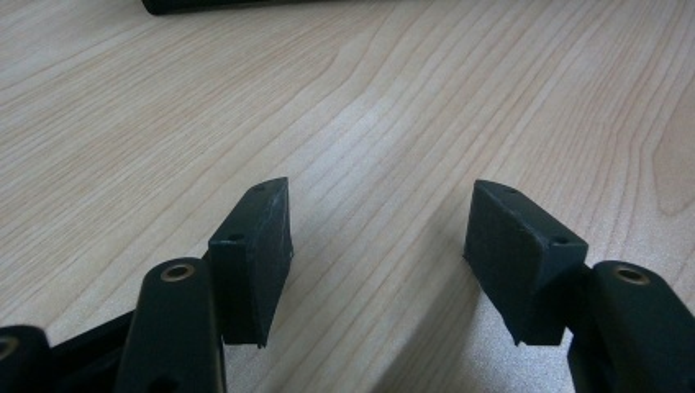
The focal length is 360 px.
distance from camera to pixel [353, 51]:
150 mm.
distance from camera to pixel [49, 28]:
156 mm.
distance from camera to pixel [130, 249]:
107 mm.
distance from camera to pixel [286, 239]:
93 mm.
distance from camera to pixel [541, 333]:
66 mm.
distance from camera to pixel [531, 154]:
125 mm.
